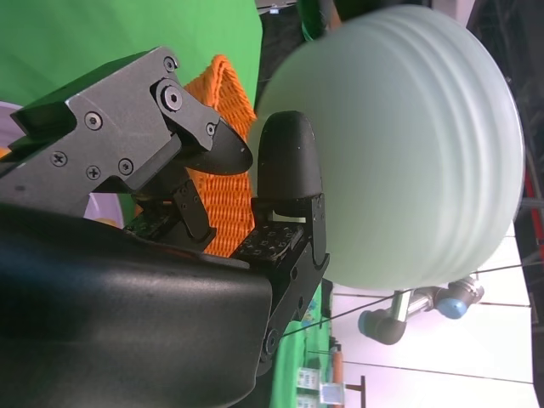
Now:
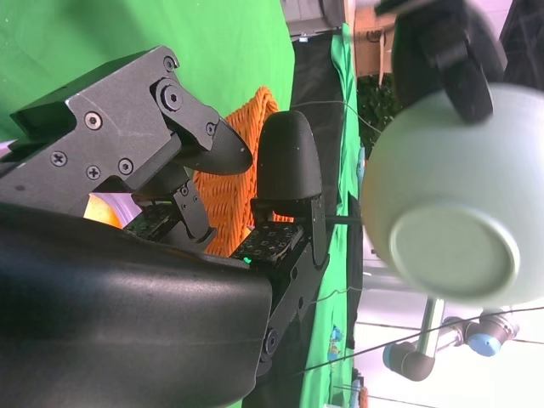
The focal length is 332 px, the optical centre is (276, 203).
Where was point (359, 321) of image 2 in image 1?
[335, 293]
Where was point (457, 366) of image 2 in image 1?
[428, 330]
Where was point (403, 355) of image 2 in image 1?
[376, 321]
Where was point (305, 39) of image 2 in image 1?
[276, 11]
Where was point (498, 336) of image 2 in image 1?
[465, 299]
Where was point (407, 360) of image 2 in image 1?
[380, 326]
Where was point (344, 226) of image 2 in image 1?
hidden
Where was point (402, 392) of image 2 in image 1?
[377, 356]
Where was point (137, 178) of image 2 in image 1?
on the gripper
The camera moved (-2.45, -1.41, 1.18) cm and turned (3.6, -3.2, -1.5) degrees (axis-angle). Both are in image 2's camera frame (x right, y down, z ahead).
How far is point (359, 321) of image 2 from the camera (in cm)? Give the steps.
In image 1: (335, 293)
Lens distortion: small
Corrected for the turn = (335, 293) rotated by (-3.6, 3.2, 1.5) degrees = (353, 319)
Shift in x = 353 − 359 = -6 px, too small to triangulate
Estimated depth ≈ 170.8 cm
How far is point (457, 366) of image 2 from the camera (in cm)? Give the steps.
In image 1: (428, 330)
Lens distortion: small
Corrected for the turn = (428, 330) rotated by (-3.6, 3.2, 1.5) degrees = (452, 363)
Shift in x = 452 − 457 = -5 px, too small to triangulate
Estimated depth ≈ 153.9 cm
